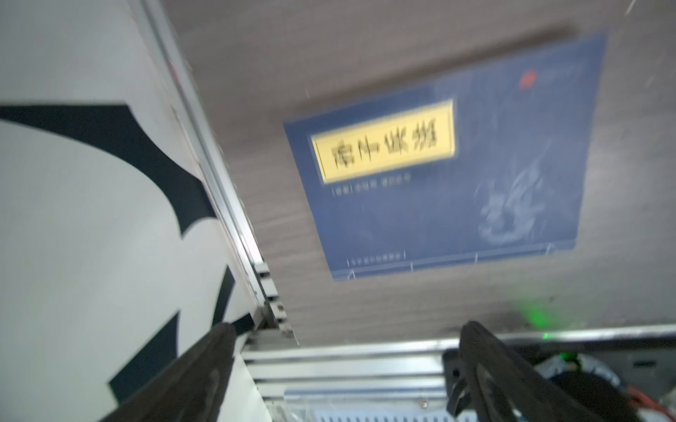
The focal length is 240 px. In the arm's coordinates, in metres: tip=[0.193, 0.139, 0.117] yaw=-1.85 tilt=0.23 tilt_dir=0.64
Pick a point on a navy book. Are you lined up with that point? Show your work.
Navy book: at (439, 164)
Where the gripper would land: (366, 230)
Gap right in the picture ≈ 0.047 m
Gap up in the picture ≈ 0.050 m
Picture right, in the arm's axes = (cos(yaw), sin(yaw)) = (cos(-1.85), sin(-1.85)) = (-0.276, -0.961)
Picture up, in the arm's axes = (-sin(yaw), cos(yaw)) = (0.961, -0.276)
Move = gap right * picture right + gap up * picture up = 0.047 * (-0.276, -0.961) + 0.050 * (0.961, -0.276) = (0.035, -0.059) m
New position = tip + move = (0.193, 0.139) + (0.035, -0.059) = (0.228, 0.080) m
Distance to move = sqrt(0.035^2 + (-0.059)^2) = 0.069 m
Lined up (within 0.02 m)? 0.069 >= 0.02, so no
